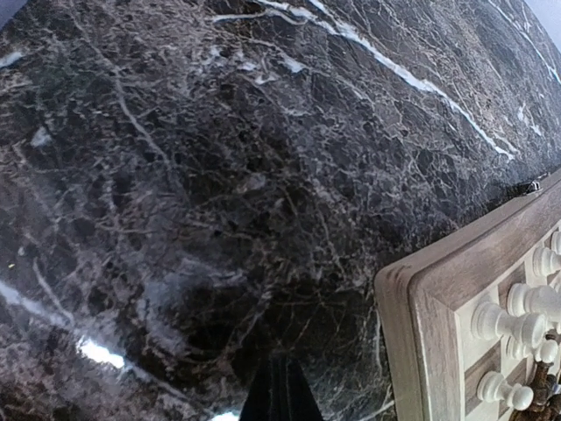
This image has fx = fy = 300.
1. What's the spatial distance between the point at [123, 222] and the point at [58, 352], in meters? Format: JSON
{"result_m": 0.057}
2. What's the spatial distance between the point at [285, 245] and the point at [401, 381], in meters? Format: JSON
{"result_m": 0.083}
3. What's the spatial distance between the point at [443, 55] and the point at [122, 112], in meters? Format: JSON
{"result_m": 0.178}
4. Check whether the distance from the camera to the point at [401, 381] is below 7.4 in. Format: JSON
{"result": true}
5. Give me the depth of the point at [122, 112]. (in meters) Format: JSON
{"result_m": 0.097}
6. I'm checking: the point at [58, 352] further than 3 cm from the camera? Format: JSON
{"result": true}
